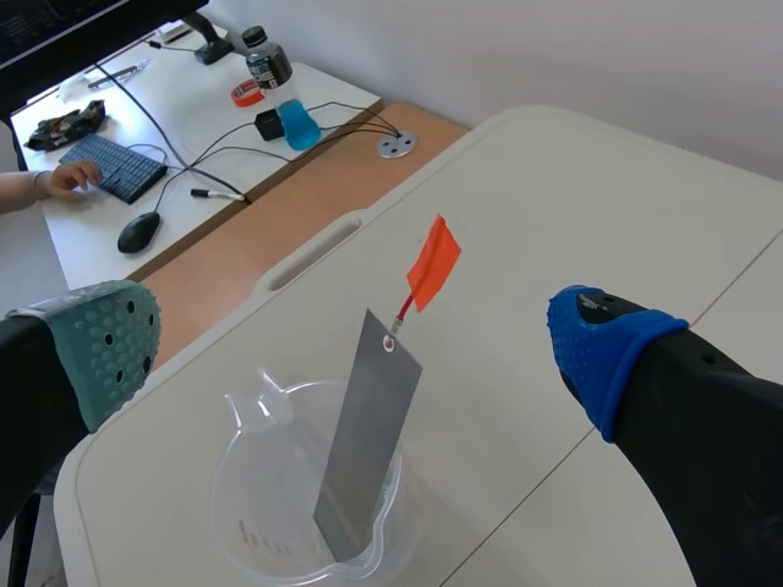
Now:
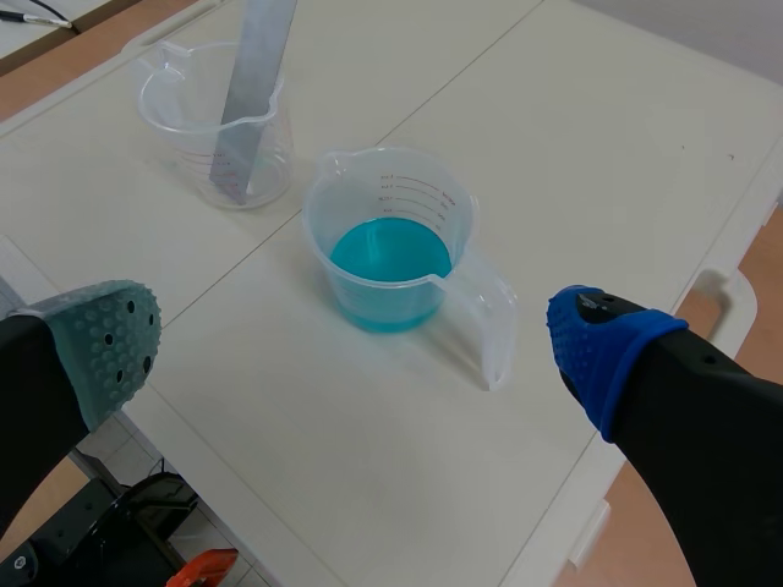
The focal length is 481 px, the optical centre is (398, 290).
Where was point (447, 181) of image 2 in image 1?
out of view
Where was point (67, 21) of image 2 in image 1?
[241, 194]
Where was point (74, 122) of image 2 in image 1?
[190, 394]
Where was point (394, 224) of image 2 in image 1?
out of view
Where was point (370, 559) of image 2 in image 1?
out of view
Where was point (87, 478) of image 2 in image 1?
out of view
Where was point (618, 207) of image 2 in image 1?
out of view
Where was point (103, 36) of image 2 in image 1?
[268, 205]
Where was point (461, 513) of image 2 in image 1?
out of view
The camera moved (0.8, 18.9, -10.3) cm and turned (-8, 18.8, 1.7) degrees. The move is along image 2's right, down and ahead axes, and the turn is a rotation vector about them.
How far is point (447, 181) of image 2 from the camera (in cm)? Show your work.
Same point in image 1: out of view, so can't triangulate
Estimated depth ≈ 28.2 cm
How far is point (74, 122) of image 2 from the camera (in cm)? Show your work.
Same point in image 1: (190, 394)
Lens distortion: small
With the camera's turn undone = (190, 394) rotated by (8, -18.8, -1.7) degrees = (-26, 351)
Disparity in y = 351 - 122 = 229 px
Pixels from centre = 351 - 290 = 61 px
Depth = (focal length · move down - pixels from centre · move ahead) / disparity = (481 · 18.9 - 61 · (-10.3)) / 229 = (9090.9 - (-628.3)) / 229 = 9719.2 / 229 = 42.4 cm
